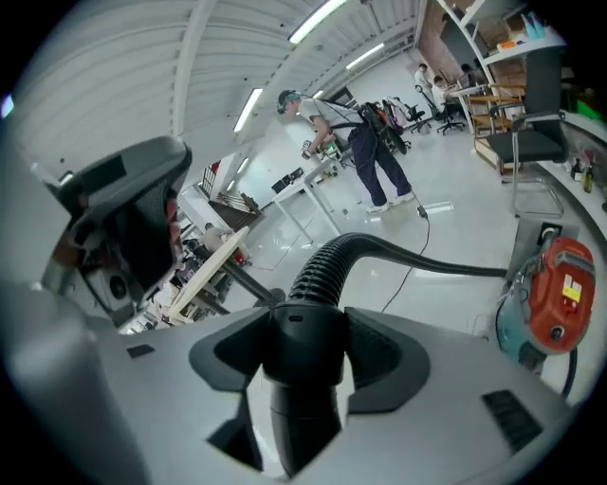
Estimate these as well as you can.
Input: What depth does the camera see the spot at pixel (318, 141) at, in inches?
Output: The camera is 46.9 inches from the spot at pixel (318, 141).
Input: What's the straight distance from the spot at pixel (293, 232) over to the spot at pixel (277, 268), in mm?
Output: Just about 916 millimetres.
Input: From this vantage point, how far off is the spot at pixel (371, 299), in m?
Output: Close to 0.834 metres.
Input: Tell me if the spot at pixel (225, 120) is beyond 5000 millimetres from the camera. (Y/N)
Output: N
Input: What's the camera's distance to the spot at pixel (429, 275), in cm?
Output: Looks like 68.7 centimetres.
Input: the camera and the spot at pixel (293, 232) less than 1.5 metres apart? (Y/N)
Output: N
